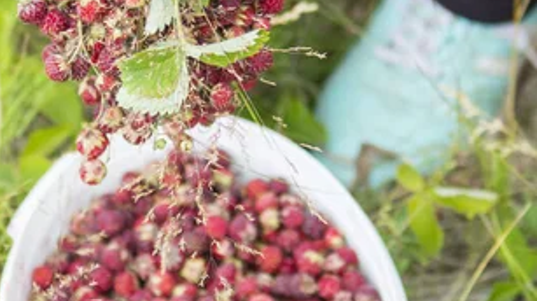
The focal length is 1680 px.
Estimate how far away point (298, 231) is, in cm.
92.4
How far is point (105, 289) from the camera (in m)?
0.909
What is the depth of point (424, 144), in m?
1.104
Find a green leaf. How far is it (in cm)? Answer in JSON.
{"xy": [230, 48], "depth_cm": 71.3}
